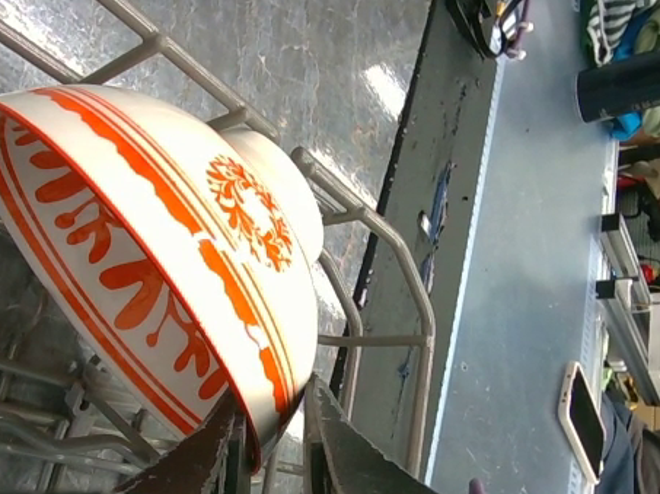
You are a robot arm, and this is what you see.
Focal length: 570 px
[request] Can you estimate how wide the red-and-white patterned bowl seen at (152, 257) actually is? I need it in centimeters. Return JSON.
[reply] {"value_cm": 8.4}
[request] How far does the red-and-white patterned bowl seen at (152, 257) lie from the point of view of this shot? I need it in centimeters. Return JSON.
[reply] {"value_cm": 10.3}
